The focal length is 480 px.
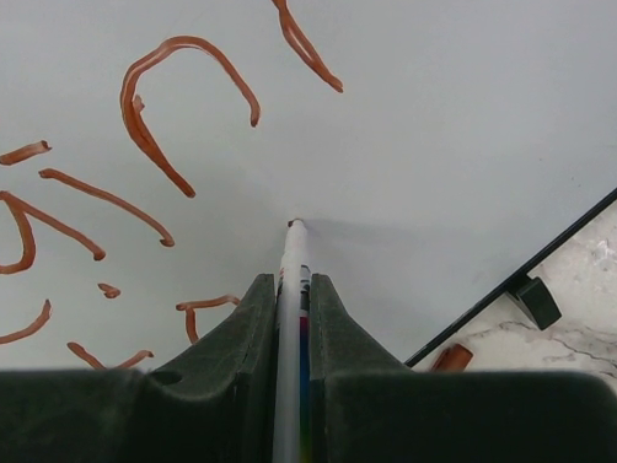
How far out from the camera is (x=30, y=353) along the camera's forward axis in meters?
0.188

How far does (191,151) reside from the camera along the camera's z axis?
16.6 centimetres

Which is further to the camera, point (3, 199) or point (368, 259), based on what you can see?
point (368, 259)

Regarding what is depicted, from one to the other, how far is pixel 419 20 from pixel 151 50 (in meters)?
0.089

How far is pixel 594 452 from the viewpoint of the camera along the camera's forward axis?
0.031 metres

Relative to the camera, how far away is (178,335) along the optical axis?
0.667ft

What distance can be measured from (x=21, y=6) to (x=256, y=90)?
2.76 inches

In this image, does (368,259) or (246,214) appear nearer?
(246,214)

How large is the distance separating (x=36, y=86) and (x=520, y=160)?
0.184m

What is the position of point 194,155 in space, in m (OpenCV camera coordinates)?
(-0.039, -0.026, 0.167)

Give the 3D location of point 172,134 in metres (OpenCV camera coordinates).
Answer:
(-0.045, -0.033, 0.161)

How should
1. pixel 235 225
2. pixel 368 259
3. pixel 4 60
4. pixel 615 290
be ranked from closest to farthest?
pixel 4 60 → pixel 235 225 → pixel 368 259 → pixel 615 290

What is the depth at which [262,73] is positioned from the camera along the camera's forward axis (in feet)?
0.521

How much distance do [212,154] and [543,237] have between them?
16.3 centimetres

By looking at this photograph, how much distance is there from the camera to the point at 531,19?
0.569ft

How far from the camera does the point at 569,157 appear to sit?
21.1 cm

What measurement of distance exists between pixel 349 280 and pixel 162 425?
0.561ft

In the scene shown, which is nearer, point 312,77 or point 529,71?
point 312,77

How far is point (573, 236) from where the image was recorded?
252 mm

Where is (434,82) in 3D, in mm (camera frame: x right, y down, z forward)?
(47, -55, 176)

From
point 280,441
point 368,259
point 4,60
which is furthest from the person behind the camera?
point 368,259

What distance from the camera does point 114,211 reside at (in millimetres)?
169

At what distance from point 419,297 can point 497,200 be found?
5.7 cm
